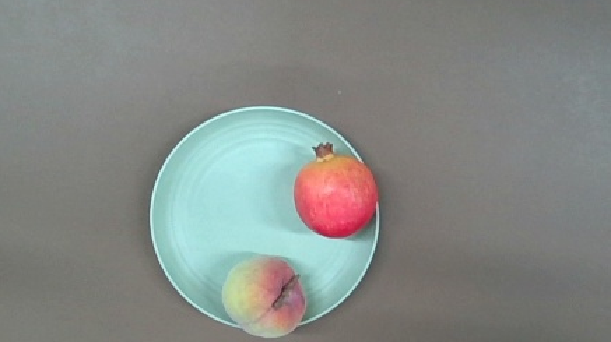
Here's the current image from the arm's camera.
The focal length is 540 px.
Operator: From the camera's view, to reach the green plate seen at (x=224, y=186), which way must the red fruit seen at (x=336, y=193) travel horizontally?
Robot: left
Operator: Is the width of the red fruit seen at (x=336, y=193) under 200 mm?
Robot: yes
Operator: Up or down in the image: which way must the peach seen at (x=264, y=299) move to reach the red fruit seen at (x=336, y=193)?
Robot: up
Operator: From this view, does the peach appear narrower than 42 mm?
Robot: no
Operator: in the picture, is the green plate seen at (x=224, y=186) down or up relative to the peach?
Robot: up
